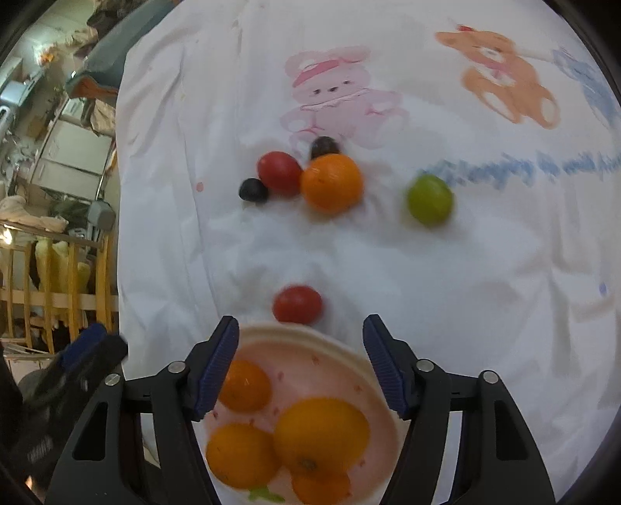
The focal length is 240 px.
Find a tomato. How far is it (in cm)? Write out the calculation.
Location: (297, 304)
Edges: (273, 301), (324, 307)
Span in the image = √((324 − 273)² + (307 − 301)²) = 51 px
Real span ≈ 3.4 cm
Distance = focal length × real span ÷ span in the image = 240 × 3.4 ÷ 51 = 16.0 cm
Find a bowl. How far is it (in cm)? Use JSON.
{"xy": [311, 332], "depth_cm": 14.2}
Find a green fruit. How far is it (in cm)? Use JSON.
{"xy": [430, 199], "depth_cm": 12.3}
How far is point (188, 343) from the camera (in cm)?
19.8
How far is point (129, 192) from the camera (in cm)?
23.8
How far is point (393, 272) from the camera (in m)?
0.146
